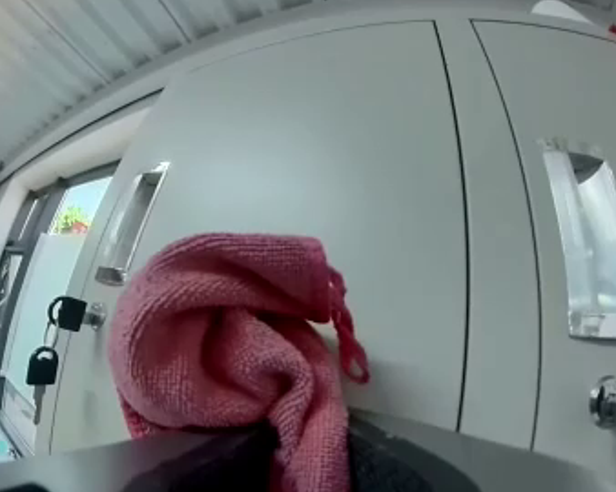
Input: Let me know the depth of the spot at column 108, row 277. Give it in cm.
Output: roughly 17.8 cm
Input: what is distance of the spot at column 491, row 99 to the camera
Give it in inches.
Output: roughly 5.7 in
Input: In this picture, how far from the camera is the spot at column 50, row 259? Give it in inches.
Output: roughly 67.6 in
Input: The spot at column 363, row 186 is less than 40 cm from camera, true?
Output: yep
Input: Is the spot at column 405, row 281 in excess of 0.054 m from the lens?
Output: yep
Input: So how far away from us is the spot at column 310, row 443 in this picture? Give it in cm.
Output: roughly 7.3 cm
